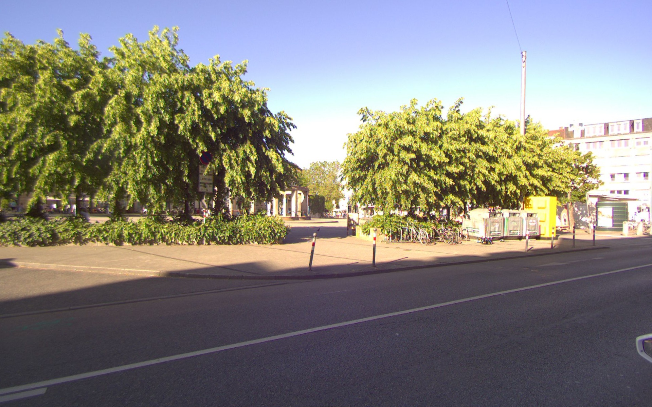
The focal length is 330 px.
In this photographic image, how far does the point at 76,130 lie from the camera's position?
11.6 meters

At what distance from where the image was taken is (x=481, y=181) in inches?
739

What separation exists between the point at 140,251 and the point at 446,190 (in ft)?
45.4

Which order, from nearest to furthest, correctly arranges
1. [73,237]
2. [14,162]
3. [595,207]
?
[14,162]
[73,237]
[595,207]

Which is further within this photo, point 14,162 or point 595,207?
point 595,207

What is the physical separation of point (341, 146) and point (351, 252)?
8.32m

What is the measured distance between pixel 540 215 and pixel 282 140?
1546cm

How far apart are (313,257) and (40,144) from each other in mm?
10549

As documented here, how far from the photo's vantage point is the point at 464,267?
9187mm

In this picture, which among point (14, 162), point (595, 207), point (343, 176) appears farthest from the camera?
point (595, 207)

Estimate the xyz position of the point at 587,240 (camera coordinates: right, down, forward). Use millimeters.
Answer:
(14178, 1795, 18256)

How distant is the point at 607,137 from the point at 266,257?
80672 millimetres

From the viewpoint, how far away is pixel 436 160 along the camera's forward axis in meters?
16.4

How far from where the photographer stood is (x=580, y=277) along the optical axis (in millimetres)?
7713

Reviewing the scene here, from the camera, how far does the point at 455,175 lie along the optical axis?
17.8m

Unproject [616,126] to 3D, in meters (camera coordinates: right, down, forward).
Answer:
(56.82, -15.03, 65.86)

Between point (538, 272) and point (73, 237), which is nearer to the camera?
point (538, 272)

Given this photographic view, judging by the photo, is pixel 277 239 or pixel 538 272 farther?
pixel 277 239

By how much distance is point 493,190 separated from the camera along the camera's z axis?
19.2 metres

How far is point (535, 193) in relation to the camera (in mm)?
20499

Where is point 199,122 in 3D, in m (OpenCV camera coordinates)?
(-4.82, -3.00, 12.51)

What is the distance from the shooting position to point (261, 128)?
13.8 metres

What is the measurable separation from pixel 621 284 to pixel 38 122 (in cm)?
1689
